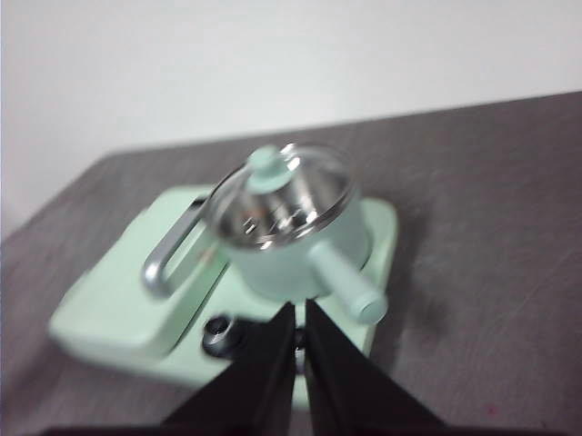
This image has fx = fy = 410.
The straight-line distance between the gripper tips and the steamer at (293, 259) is 24.3 centimetres.
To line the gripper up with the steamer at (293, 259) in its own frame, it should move 0.5 centimetres left and 9.6 centimetres down.
